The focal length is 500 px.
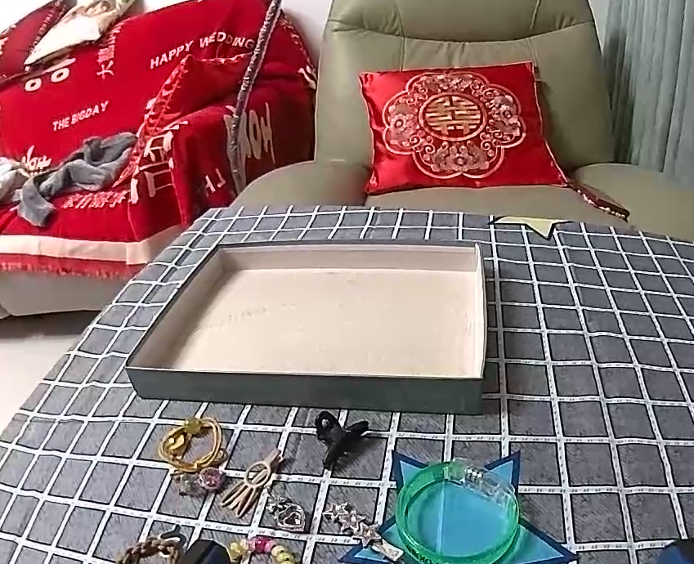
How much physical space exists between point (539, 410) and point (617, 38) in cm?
150.1

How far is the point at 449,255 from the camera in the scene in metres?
0.522

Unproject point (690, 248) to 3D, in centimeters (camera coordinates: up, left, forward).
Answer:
(6.9, -44.4, 55.7)

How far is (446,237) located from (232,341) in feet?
0.946

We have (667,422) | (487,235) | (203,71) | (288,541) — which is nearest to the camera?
(288,541)

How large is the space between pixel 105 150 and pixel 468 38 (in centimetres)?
108.8

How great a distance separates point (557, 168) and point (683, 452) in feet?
2.743

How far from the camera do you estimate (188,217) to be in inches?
43.97

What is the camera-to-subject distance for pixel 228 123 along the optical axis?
119.9 centimetres

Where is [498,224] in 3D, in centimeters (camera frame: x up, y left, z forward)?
(7.9, -19.2, 63.3)

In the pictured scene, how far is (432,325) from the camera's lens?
450mm

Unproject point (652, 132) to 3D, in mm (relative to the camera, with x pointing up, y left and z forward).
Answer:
(442, -761, 1112)

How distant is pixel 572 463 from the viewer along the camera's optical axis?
0.301m

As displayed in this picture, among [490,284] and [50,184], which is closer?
[490,284]

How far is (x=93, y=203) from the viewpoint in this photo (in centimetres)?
127.4

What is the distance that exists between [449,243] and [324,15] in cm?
153.2

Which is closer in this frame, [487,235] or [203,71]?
[487,235]

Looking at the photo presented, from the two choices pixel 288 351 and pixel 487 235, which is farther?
pixel 487 235

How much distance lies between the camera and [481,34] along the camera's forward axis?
1216 millimetres

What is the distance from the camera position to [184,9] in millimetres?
1582

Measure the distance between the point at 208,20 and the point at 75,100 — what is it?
2.066 ft

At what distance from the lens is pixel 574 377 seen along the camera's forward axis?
0.375 meters

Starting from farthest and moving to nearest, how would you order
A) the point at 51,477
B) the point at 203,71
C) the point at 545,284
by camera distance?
the point at 203,71 → the point at 545,284 → the point at 51,477
